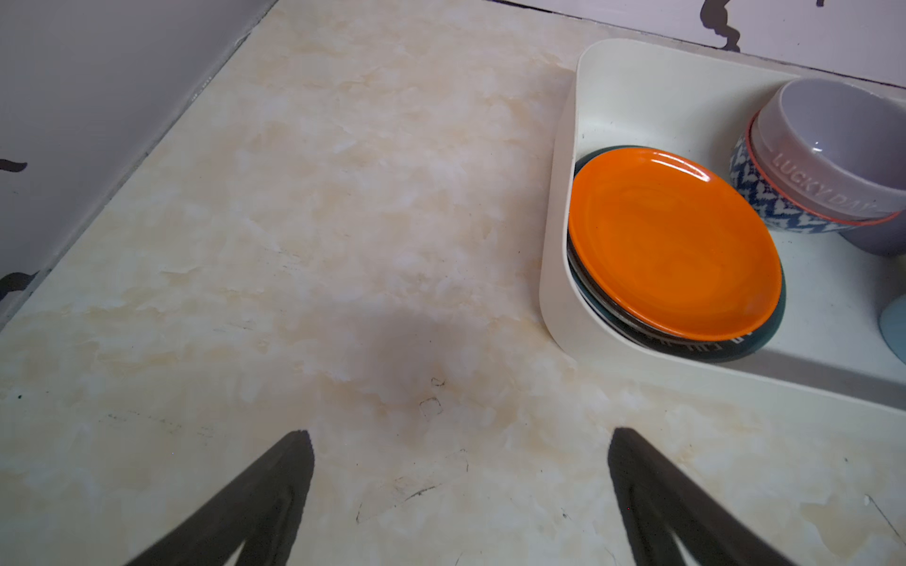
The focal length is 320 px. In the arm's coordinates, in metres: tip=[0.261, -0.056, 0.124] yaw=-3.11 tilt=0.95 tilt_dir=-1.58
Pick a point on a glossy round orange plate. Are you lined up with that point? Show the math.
Glossy round orange plate: pixel (671, 240)
Going straight down, the gripper lands at: (441, 453)
Gap right in the image ≈ 0.171 m
Gap up in the image ≈ 0.131 m
Image right, in the arm's axes = (cos(yaw), sin(yaw)) = (cos(-3.11), sin(-3.11)) = (-1.000, -0.032)
Image up, in the arm's axes = (-sin(yaw), cos(yaw)) = (0.032, -1.000)
Move = gap right * image right + gap up * image up = 0.171 * (-1.000, -0.032) + 0.131 * (0.032, -1.000) = (-0.167, -0.136) m
New position = tip + move = (0.261, -0.056) + (-0.167, -0.136) = (0.094, -0.192) m
Distance to move = sqrt((-0.167)^2 + (-0.136)^2) = 0.215 m
Lined up (within 0.02 m)? 0.215 >= 0.02, so no
